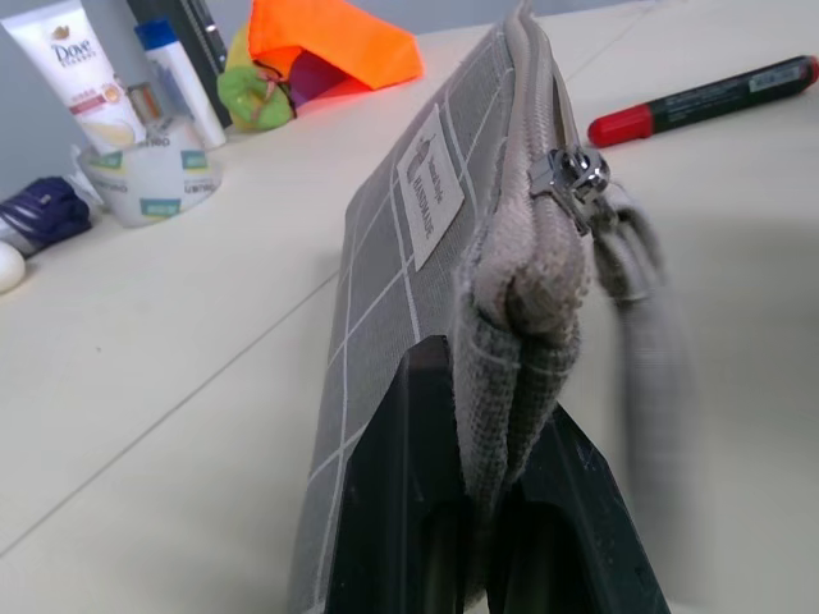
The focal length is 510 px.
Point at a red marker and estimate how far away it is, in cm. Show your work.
Pixel: (774, 82)
Endpoints: (700, 87), (709, 118)
Apparent size = sqrt((709 - 700)**2 + (118 - 87)**2) = 32 px
Physical size ~ 1.8 cm
Distance from the camera = focal length * physical size / apparent size = 510 * 1.8 / 32 = 28.7 cm
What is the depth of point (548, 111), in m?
0.10
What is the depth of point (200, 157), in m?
0.44
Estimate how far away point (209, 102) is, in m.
0.54
